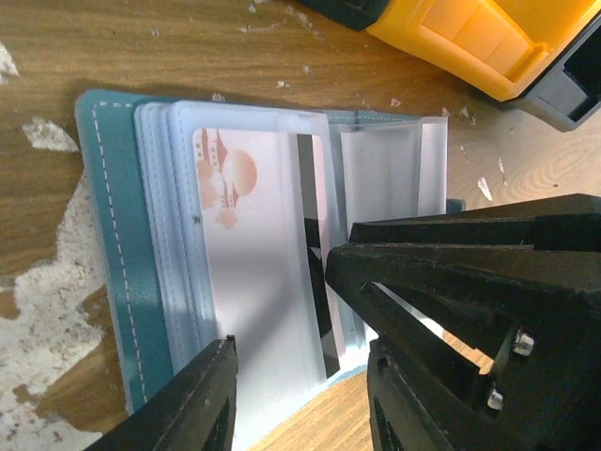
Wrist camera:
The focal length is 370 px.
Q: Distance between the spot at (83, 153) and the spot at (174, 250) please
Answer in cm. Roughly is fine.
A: 3
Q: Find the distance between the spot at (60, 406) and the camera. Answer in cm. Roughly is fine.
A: 8
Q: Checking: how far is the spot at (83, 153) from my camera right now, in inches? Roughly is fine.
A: 3
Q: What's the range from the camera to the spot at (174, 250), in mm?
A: 94
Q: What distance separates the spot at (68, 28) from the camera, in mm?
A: 88
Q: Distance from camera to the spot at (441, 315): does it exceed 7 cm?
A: yes
